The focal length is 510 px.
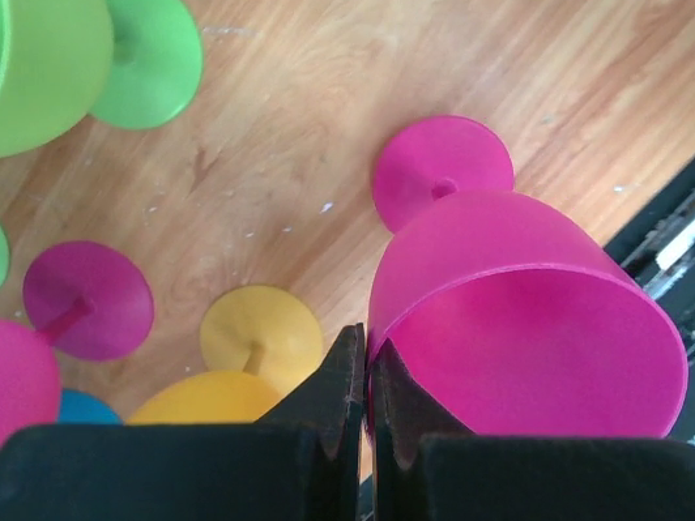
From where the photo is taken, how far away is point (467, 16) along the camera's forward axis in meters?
0.256

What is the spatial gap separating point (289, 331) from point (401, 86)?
0.152 meters

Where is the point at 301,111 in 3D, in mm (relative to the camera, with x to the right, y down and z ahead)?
(-24, -78, 271)

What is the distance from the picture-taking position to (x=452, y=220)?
14.1 cm

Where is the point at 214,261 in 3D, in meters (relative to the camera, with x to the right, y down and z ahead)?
(-0.076, 0.001, 0.296)

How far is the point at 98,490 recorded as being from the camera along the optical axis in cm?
3.2

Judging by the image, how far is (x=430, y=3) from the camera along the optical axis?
25.5 centimetres

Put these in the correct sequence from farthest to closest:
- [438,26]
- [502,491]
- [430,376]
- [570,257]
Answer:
1. [438,26]
2. [430,376]
3. [570,257]
4. [502,491]

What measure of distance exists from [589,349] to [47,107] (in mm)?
169

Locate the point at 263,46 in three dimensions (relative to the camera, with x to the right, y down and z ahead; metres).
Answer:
(-0.042, -0.108, 0.262)

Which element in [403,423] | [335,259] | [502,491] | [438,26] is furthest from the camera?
[335,259]

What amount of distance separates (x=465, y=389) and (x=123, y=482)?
0.154 meters

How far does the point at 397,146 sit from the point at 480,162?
44 mm

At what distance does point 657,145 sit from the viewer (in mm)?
274

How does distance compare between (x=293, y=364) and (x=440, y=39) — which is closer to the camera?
(x=440, y=39)

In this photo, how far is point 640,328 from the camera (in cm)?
13.3

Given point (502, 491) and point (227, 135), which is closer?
point (502, 491)

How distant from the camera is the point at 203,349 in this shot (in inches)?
12.28

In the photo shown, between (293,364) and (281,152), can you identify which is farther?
(293,364)

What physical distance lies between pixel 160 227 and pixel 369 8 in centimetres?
16.1

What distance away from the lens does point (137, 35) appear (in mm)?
257

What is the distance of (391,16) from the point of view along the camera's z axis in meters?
0.257

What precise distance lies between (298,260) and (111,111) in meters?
0.124
